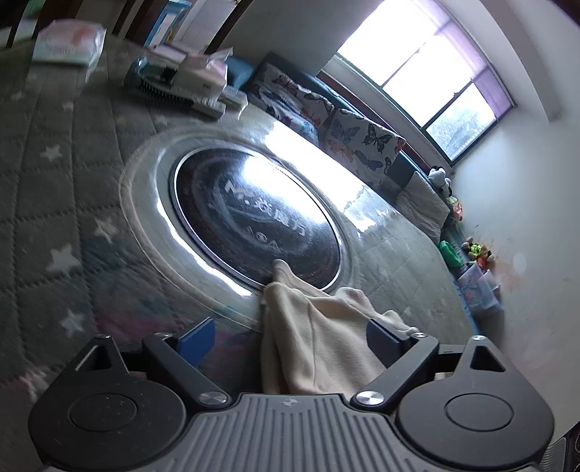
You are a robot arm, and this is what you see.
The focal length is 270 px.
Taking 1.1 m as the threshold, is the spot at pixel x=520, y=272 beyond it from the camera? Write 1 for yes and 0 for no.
1
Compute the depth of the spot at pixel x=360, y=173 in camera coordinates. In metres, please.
around 1.96 m
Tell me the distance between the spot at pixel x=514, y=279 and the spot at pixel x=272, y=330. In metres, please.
around 2.49 m
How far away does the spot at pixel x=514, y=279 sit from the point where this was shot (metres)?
around 1.74 m
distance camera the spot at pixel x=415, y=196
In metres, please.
around 2.18 m
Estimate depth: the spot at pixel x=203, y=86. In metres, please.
around 0.36 m
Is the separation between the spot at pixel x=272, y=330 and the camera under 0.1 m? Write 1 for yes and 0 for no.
0
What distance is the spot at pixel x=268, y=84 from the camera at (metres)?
around 1.56 m
